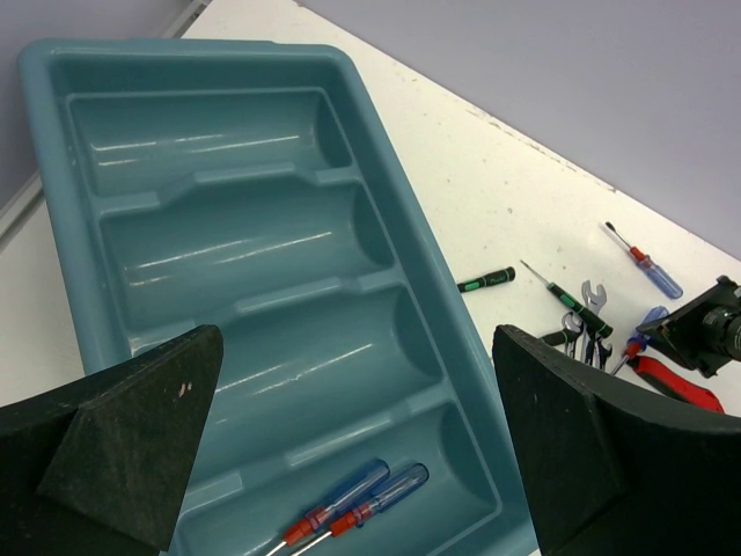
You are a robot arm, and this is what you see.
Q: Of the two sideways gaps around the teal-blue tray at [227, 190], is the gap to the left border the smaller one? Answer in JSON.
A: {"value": "yes"}
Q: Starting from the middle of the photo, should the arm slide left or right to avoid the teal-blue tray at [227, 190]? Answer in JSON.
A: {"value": "right"}
